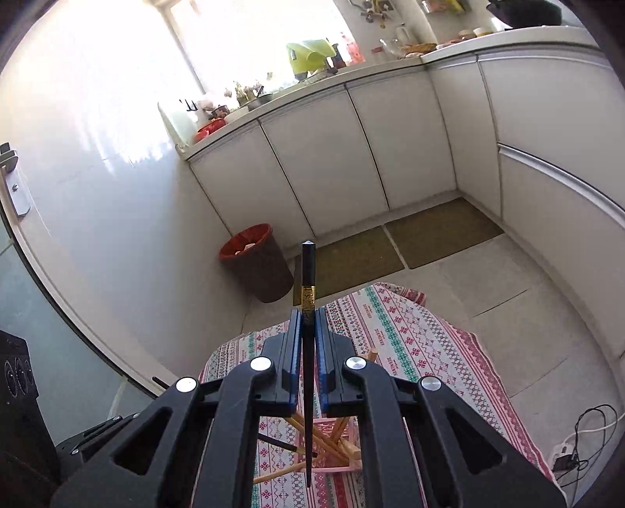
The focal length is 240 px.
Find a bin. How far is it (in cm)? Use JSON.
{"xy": [261, 269], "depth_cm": 100.0}
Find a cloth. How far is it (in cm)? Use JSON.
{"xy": [383, 316], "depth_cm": 46.8}
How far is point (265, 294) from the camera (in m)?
1.085
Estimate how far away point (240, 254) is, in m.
0.930
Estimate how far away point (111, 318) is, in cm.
36.7
